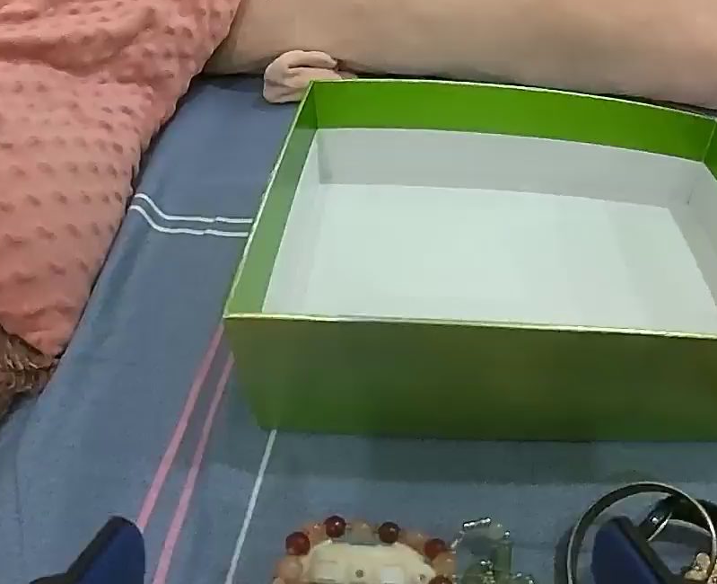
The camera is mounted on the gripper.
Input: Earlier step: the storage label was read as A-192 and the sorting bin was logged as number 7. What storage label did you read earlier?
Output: A-192
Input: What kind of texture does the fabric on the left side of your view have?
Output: It is covered in small raised bumps or dimples arranged like dots.
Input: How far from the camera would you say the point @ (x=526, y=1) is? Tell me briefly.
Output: Maybe 16 inches.
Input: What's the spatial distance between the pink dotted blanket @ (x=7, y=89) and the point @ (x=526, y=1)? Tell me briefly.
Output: ~16 inches
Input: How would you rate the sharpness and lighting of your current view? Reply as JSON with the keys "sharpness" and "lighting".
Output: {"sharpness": "slightly soft", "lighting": "dim indoor"}
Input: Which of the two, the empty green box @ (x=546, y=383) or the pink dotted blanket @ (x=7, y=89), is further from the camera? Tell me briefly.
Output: The pink dotted blanket is further away.
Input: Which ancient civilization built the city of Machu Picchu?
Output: Machu Picchu was built by the Inca civilization.
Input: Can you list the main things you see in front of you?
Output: I see an open box, a bumpy pink fabric, a beaded bracelet, some ring-shaped items, a small crumpled pale pink item and a blue striped cloth underneath.
